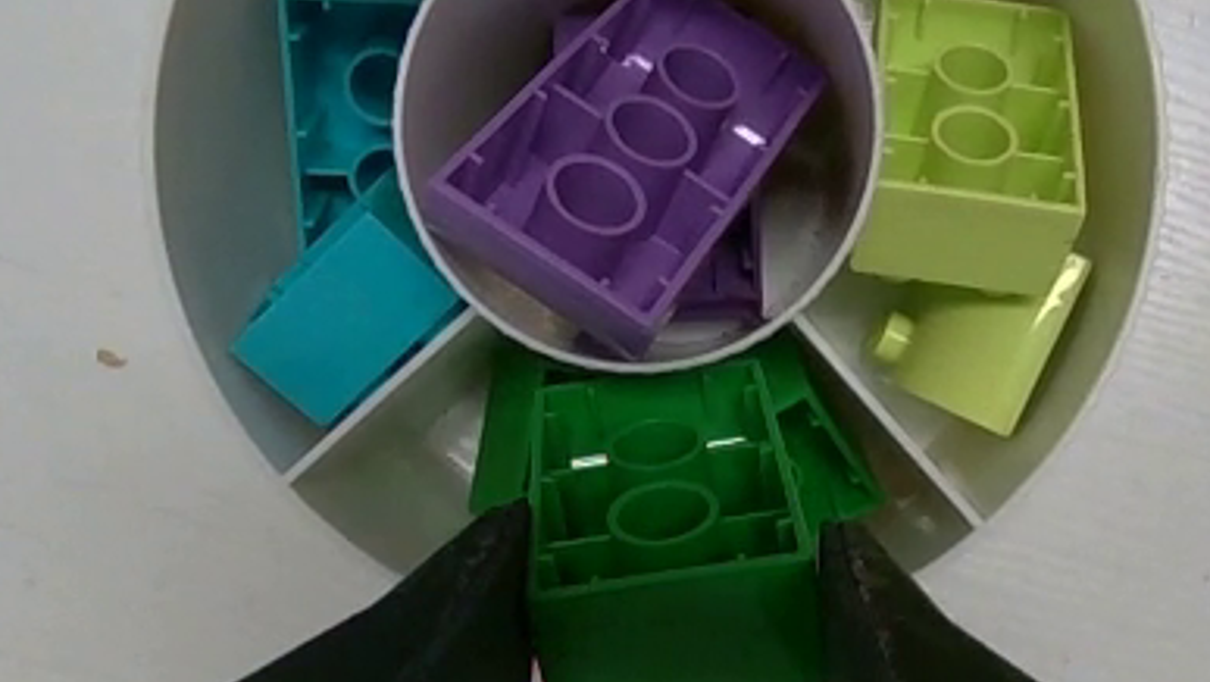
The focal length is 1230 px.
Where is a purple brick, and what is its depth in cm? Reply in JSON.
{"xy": [611, 173], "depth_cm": 15.7}
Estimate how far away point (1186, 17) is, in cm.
26.6
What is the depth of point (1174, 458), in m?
0.272
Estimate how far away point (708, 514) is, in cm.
14.6
